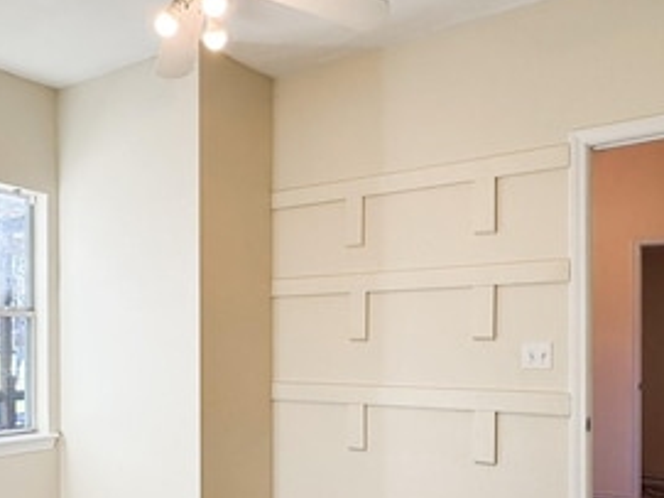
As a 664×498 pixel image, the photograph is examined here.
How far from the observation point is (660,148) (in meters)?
5.52

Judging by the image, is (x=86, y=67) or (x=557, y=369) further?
(x=86, y=67)

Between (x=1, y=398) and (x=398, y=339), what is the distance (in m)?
2.04

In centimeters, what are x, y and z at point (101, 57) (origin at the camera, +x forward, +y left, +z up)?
(334, 110, 87)

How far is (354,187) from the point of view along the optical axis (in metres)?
3.38

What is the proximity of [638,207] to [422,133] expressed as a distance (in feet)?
9.66

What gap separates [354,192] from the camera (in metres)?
3.38

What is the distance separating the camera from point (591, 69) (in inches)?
116

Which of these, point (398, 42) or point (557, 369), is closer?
point (557, 369)

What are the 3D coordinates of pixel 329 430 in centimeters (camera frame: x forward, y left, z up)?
(333, 2, -91)

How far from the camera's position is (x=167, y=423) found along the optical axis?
3073 millimetres

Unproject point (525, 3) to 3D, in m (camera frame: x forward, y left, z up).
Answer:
(3.10, -0.75, 0.95)

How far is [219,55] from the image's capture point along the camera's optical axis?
11.0 feet

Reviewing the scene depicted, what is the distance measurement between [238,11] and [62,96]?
1.29 metres

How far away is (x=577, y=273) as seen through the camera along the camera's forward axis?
9.29 feet

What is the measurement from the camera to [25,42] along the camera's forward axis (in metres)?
3.14

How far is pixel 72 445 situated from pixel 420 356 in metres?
1.87

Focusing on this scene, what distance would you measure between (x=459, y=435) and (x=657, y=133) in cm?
140

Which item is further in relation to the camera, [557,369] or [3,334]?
[3,334]

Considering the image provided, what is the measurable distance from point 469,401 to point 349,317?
2.29 ft

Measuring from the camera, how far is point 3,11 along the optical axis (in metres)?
2.85
